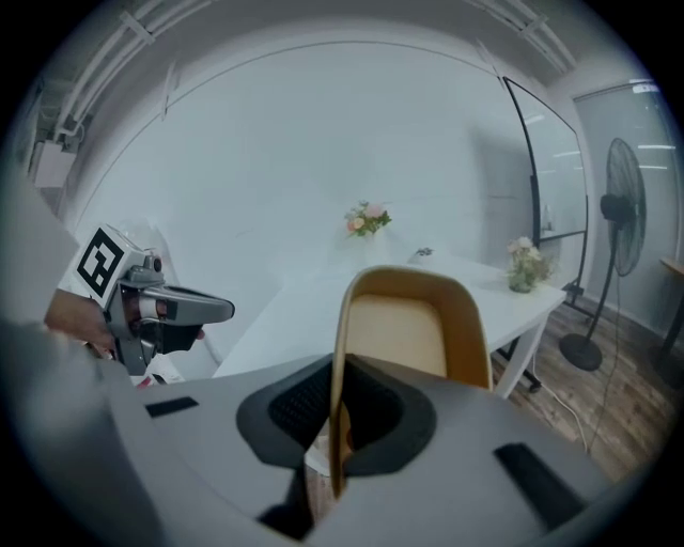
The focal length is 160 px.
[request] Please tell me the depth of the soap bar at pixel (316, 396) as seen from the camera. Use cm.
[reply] This photo doesn't show any soap bar.
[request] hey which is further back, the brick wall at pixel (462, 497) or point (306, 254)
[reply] I'd need a view that shows the brick wall, and this one doesn't.
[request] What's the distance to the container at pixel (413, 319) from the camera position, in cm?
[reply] 15.0 centimeters
